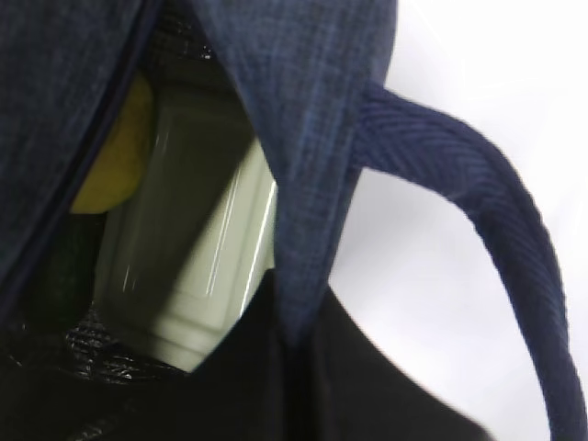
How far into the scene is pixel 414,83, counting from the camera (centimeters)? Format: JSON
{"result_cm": 31.6}
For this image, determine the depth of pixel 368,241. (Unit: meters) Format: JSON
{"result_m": 0.316}
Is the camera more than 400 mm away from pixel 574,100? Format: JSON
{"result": false}
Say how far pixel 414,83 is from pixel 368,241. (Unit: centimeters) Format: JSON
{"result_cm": 11.5}
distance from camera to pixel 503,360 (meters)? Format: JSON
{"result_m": 0.309}
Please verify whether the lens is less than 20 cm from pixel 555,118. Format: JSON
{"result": false}
